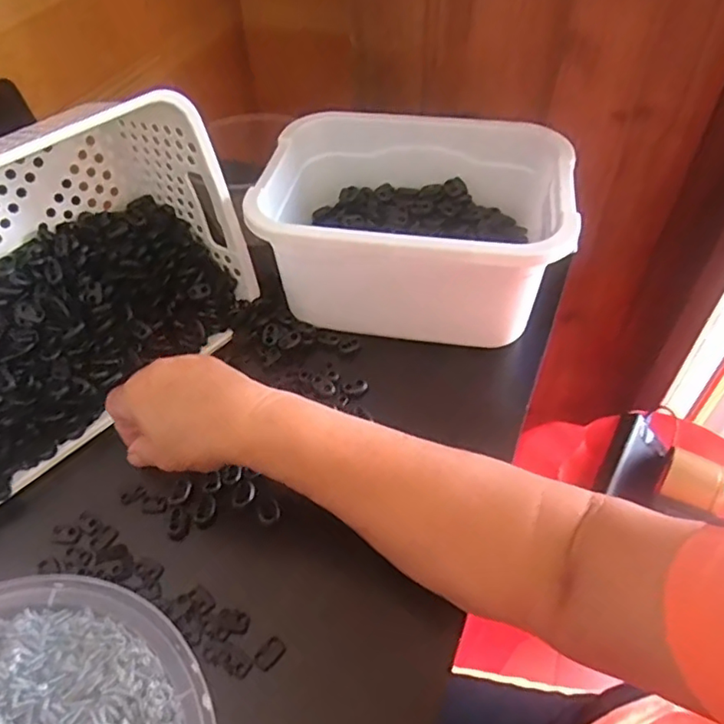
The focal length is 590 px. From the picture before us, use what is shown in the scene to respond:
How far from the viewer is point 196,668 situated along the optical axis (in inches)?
13.28

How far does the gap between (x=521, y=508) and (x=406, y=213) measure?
311 mm

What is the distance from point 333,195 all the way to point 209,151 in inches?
6.49

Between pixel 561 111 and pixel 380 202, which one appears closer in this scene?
pixel 380 202

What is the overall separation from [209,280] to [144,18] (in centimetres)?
38.4

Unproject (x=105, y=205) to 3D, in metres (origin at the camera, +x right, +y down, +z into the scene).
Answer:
(-0.221, -0.135, 0.507)

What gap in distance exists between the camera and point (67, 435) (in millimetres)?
443

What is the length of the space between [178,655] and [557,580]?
0.719ft

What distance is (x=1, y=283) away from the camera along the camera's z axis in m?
0.447

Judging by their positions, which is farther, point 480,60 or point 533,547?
point 480,60

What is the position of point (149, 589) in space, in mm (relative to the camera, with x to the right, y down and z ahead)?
(-137, 146, 380)

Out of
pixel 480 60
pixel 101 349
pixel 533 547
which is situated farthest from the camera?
pixel 480 60

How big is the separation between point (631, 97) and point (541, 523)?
50.8 centimetres

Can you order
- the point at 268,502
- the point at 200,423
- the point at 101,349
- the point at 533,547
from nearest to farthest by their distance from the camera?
1. the point at 533,547
2. the point at 200,423
3. the point at 268,502
4. the point at 101,349

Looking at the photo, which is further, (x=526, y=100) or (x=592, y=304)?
(x=592, y=304)

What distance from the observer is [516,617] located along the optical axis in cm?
33.2

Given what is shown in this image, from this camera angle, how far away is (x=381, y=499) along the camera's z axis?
0.340m

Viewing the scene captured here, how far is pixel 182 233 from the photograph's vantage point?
515 mm

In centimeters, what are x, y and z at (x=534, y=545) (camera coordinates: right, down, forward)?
(9.5, 10.1, 32.4)

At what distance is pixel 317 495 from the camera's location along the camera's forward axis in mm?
355

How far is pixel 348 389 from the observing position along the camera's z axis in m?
0.474

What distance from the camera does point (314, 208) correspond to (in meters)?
0.585

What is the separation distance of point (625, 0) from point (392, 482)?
0.512m
